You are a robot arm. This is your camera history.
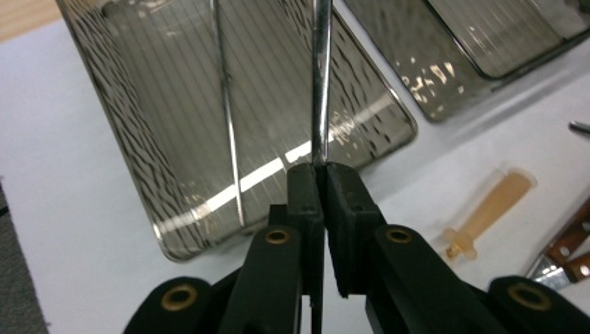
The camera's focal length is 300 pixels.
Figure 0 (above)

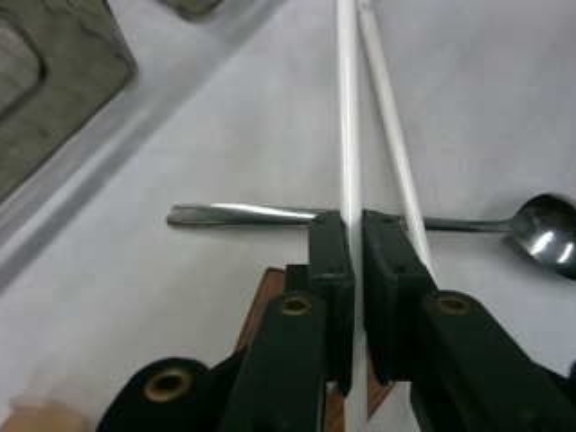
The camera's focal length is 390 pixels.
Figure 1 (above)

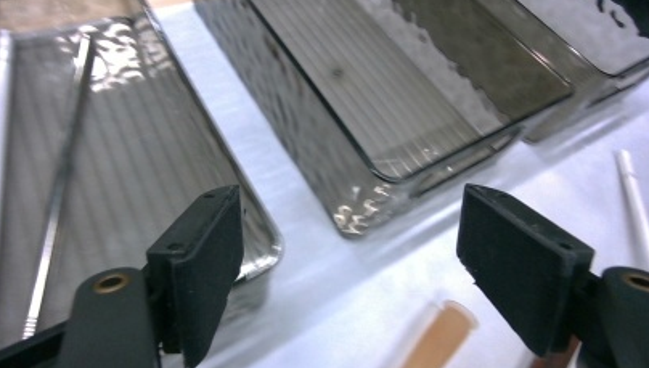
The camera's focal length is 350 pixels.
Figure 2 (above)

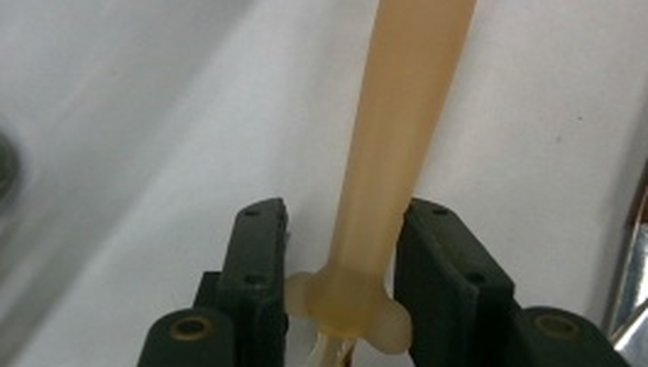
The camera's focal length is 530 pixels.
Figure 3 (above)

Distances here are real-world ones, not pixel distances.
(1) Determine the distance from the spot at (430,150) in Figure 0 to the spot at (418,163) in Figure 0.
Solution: ~1.5 centimetres.
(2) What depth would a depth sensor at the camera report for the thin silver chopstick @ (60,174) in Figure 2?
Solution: ~20.8 centimetres.
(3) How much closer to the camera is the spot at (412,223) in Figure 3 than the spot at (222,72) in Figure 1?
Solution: 9.4 centimetres.
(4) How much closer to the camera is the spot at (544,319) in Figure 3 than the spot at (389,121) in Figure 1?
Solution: 10.4 centimetres.
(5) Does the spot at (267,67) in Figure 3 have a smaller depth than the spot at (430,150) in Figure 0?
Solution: Yep.
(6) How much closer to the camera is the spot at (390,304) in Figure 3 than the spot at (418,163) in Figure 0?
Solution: 15.9 centimetres.
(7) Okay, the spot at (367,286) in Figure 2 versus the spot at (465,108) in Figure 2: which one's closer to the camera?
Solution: The spot at (367,286) in Figure 2.
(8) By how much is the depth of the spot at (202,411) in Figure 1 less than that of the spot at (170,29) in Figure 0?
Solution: 22.1 centimetres.
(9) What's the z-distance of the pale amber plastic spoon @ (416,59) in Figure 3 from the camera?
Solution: ~8.5 centimetres.
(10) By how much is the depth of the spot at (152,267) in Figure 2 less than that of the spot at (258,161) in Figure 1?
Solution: 10.1 centimetres.
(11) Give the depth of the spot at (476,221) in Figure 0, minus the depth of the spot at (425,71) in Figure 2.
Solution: -8.8 centimetres.
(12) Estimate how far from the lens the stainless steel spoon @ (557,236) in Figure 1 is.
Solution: ~14.6 centimetres.
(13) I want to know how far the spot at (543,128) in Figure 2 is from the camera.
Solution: ~27.2 centimetres.
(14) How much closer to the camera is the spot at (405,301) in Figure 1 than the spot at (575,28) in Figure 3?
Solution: 5.6 centimetres.
